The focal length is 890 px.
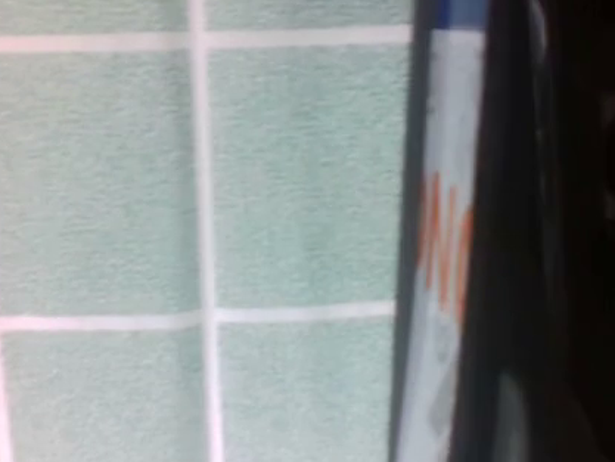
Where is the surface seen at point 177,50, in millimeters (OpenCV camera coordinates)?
(-21, -30, 149)

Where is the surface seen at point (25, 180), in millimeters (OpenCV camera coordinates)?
(-48, -8, 152)

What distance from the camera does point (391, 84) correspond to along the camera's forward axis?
153 mm

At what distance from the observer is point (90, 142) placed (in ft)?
0.50

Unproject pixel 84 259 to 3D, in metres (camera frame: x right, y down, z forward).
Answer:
(-0.039, 0.005, 0.156)

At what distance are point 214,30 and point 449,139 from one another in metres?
0.04

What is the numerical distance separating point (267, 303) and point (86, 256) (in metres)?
0.03

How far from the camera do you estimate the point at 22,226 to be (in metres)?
0.15

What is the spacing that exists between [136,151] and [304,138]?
29 mm

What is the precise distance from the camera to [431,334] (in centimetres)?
16.3

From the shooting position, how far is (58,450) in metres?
0.16

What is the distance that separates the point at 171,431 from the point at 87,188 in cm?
4.7

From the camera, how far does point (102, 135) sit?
151mm

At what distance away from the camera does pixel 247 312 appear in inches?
6.29

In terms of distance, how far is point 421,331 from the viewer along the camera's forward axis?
0.16 metres

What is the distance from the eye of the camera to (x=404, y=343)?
0.16 meters

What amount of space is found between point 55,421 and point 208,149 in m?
0.06
